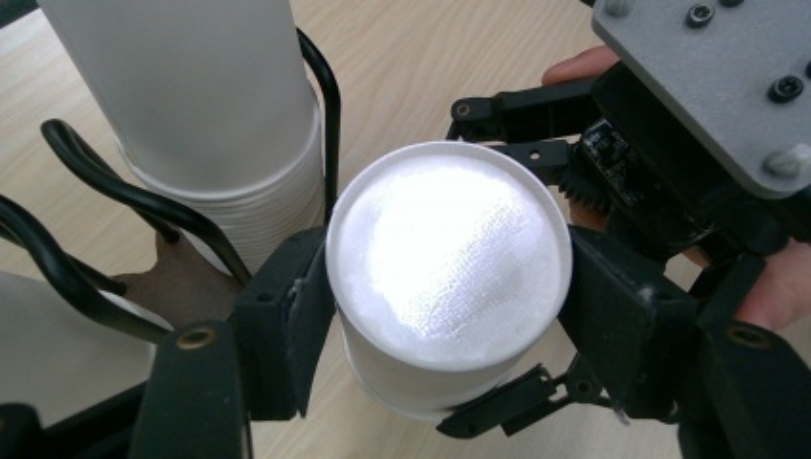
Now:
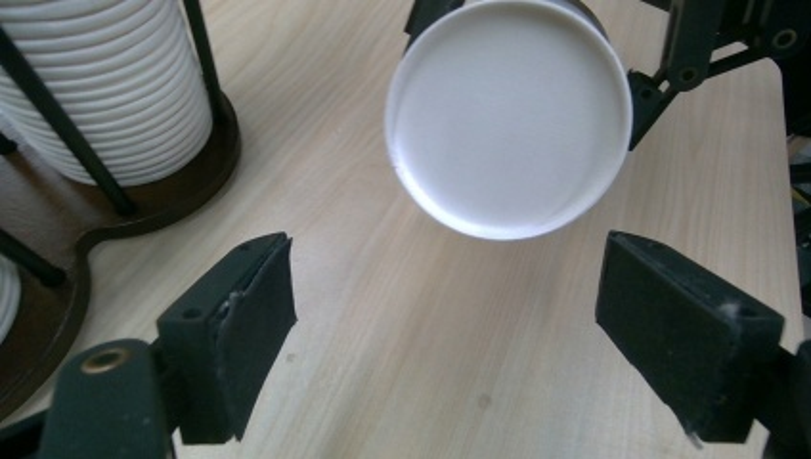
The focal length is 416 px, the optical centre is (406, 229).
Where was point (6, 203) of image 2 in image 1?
[172, 289]
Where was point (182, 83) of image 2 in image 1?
[314, 213]
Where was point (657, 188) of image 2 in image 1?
hidden
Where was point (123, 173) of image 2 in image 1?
hidden
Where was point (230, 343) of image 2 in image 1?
on the gripper
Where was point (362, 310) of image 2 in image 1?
hidden
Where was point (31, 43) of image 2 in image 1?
[230, 226]
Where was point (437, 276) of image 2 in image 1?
hidden
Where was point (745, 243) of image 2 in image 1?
hidden
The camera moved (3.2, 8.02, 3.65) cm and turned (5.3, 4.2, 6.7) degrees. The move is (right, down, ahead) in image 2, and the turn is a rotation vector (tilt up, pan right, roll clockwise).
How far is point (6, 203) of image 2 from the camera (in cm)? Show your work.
In image 1: (172, 289)
Lens distortion: small
Corrected for the turn = (172, 289) rotated by (-5.3, -4.2, -6.7) degrees = (136, 363)
Parallax in y = 363 - 203 = 160 px
Pixels from centre = 363 - 229 = 134 px
Depth = (focal length * move down - pixels from centre * move ahead) / parallax = (416 * 8.02 - 134 * 3.65) / 160 = (3336.32 - 489.1) / 160 = 2847.22 / 160 = 17.8 cm
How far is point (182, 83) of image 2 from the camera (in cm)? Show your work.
In image 1: (314, 213)
Lens distortion: small
Corrected for the turn = (314, 213) rotated by (-5.3, -4.2, -6.7) degrees = (282, 264)
Parallax in y = 264 - 83 = 181 px
Pixels from centre = 264 - 229 = 35 px
Depth = (focal length * move down - pixels from centre * move ahead) / parallax = (416 * 8.02 - 35 * 3.65) / 181 = (3336.32 - 127.75) / 181 = 3208.57 / 181 = 17.7 cm
